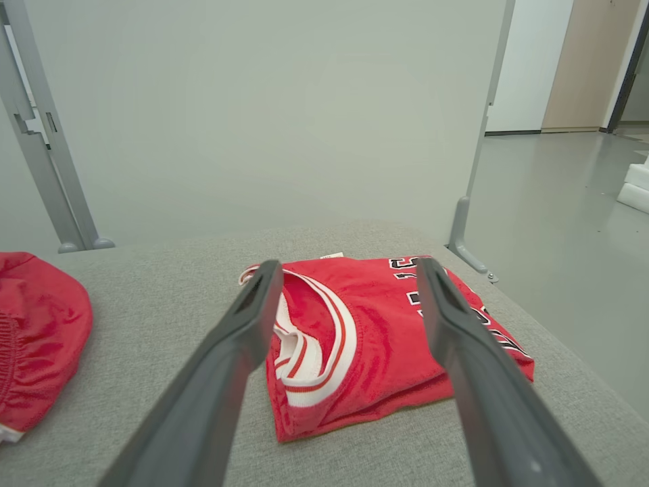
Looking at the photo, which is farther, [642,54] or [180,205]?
[642,54]

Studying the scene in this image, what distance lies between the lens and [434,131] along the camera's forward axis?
2.827ft

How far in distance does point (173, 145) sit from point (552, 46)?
3801 mm

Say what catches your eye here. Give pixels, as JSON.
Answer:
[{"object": "floor", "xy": [614, 270]}]

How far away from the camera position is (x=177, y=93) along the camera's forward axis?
2.139 feet

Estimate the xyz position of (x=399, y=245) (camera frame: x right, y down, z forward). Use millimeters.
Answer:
(104, 4, 463)

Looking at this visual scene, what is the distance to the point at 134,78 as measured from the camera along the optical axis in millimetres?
619

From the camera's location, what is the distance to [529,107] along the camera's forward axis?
10.770 feet

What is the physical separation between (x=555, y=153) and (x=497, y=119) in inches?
31.14

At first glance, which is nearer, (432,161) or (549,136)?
(432,161)

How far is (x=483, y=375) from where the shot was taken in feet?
0.223

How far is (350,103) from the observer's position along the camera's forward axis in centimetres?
76.2

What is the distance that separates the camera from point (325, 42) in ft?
2.265

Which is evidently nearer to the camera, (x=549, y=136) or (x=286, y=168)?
(x=286, y=168)

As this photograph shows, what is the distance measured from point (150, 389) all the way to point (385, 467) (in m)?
0.172

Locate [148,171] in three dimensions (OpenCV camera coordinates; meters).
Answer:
(-0.367, -0.150, 0.701)

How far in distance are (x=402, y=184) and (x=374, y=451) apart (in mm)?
774

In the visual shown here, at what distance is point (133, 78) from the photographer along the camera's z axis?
62.0cm
